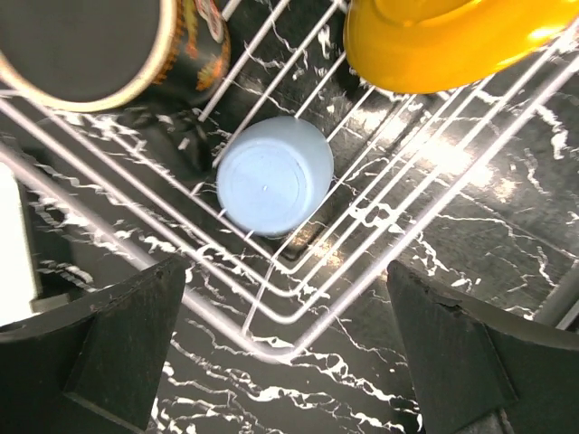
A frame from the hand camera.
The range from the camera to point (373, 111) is 29.3 centimeters.
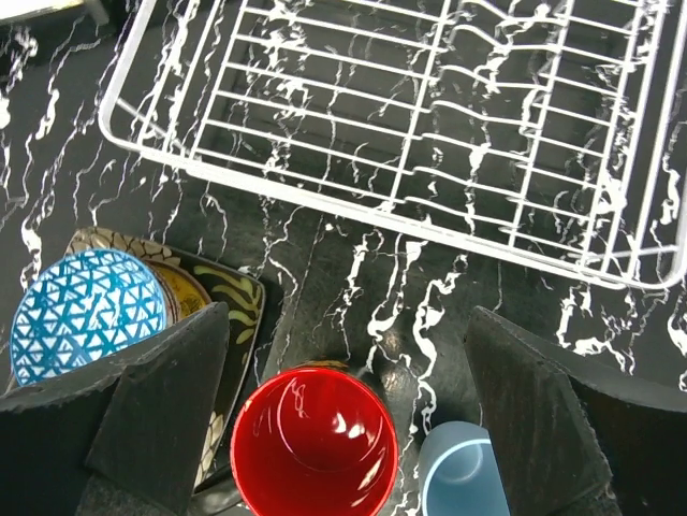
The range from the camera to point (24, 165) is 41.5 centimeters.
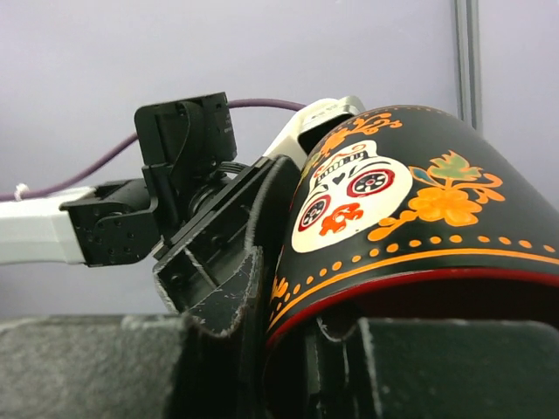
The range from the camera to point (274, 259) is 14.5 centimeters.
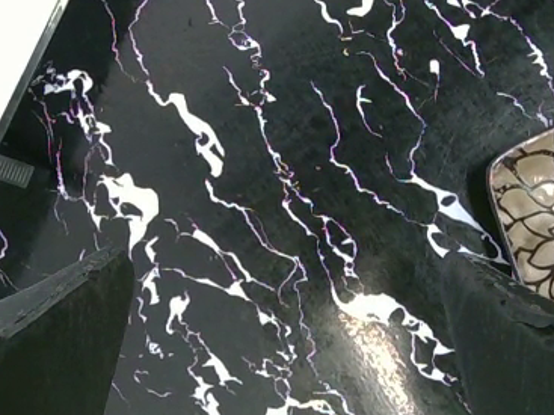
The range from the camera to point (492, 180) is 24.8 centimeters.
